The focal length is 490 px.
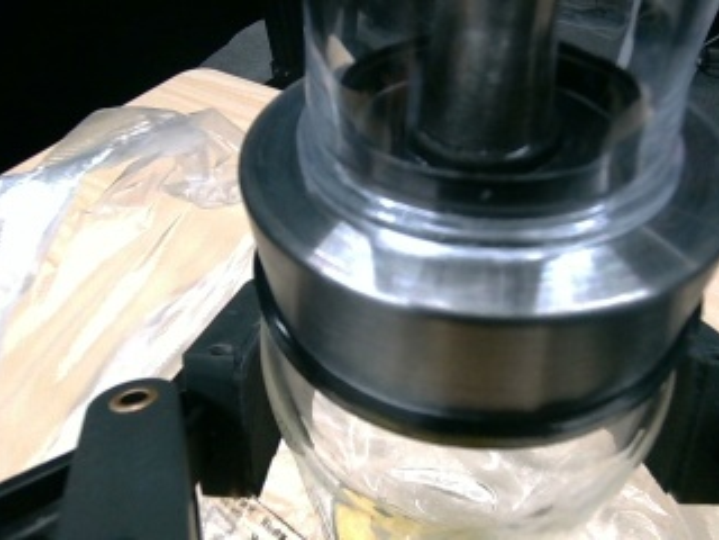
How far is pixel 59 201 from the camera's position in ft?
0.44

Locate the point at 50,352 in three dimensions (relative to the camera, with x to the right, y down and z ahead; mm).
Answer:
(-109, 29, 182)

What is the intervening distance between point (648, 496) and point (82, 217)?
249 millimetres

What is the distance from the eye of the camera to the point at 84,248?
183mm

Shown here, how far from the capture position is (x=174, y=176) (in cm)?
18.9

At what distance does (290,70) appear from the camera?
150.2 cm

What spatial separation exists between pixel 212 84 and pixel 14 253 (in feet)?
1.22

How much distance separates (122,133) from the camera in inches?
5.66

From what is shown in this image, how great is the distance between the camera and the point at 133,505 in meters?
0.05

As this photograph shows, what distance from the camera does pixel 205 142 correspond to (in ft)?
0.57

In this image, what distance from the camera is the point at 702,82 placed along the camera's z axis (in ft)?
5.19

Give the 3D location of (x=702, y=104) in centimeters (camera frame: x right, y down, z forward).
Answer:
(112.1, -54.1, 149.8)

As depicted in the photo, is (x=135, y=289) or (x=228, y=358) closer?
(x=228, y=358)

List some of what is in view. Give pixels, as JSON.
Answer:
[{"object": "clear glass jar", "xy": [486, 280]}, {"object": "bag", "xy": [59, 259]}]

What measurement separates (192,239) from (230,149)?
0.06 meters

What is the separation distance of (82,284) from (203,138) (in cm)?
7.0

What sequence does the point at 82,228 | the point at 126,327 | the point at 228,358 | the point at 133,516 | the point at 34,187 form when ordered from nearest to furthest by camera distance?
the point at 133,516 < the point at 228,358 < the point at 34,187 < the point at 82,228 < the point at 126,327
